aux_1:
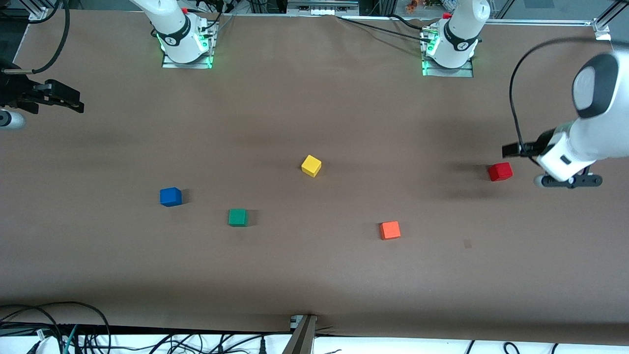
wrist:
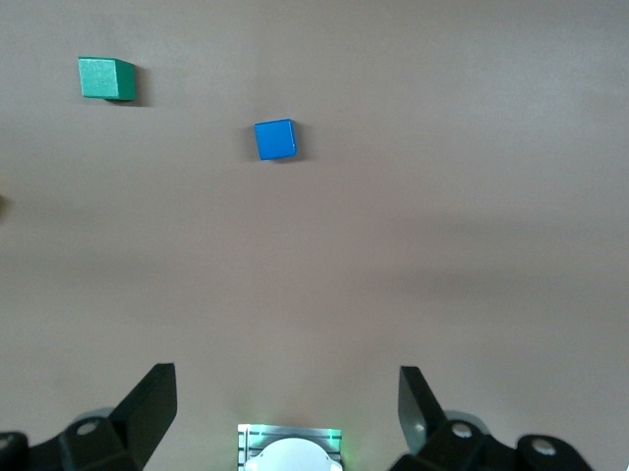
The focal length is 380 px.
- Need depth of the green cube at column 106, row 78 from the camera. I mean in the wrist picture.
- 49.0cm
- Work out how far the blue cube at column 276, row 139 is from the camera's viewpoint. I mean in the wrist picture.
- 51.3cm
